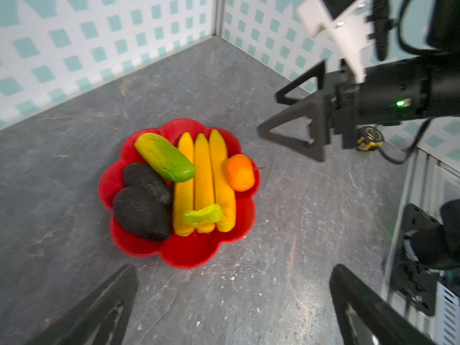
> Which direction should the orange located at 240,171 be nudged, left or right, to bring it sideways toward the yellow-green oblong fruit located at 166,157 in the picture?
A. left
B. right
A.
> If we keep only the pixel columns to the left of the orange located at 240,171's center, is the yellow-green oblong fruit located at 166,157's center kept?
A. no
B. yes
B.
